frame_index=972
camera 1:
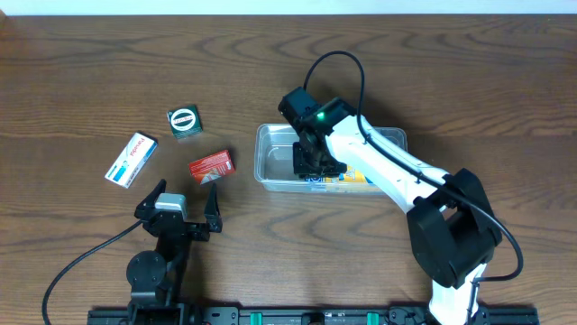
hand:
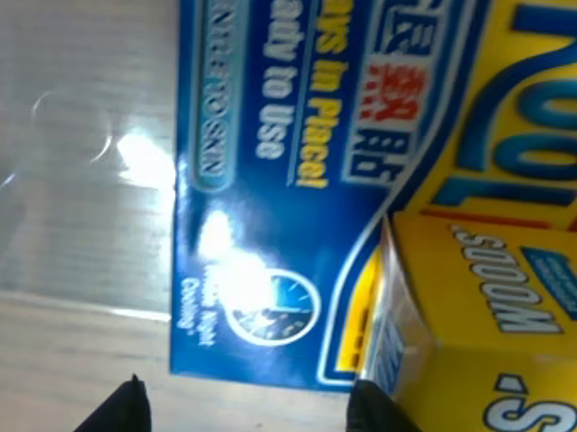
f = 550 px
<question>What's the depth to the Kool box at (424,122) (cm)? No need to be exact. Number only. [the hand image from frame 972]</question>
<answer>10</answer>
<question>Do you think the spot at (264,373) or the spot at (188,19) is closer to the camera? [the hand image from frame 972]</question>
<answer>spot at (188,19)</answer>
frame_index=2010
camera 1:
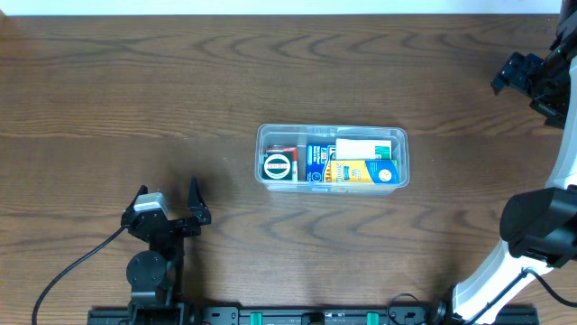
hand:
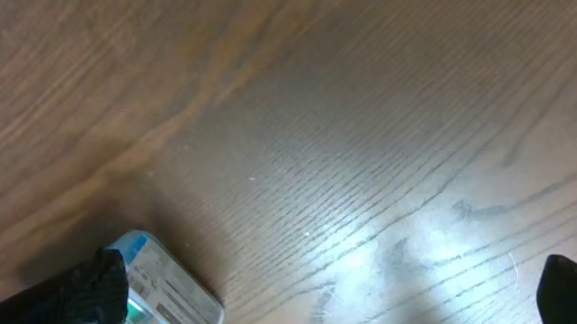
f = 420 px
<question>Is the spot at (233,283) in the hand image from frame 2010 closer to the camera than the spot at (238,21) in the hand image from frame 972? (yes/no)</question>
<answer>No.</answer>
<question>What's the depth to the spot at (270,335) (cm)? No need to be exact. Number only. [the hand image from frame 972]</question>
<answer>13</answer>
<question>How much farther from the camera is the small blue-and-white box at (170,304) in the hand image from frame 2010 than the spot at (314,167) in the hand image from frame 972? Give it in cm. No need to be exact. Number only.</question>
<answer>22</answer>
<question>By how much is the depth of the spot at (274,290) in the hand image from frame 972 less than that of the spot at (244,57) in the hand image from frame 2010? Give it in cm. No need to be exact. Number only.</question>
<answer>18</answer>
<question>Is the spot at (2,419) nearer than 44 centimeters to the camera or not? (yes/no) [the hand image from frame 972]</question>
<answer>Yes.</answer>
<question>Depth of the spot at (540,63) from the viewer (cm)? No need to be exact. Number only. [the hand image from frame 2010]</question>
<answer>28</answer>
